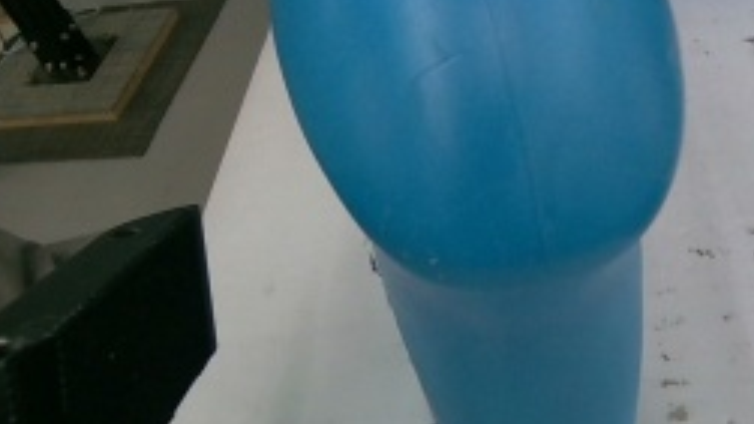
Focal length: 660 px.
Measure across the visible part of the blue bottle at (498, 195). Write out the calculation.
Actual span ≈ 4.0 cm
Edges: (340, 198), (665, 193)
Apparent span = sqrt((665 - 340)^2 + (198 - 193)^2) = 325 px
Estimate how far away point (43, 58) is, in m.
1.506
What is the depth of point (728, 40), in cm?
31.4
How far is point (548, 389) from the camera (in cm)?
10.2
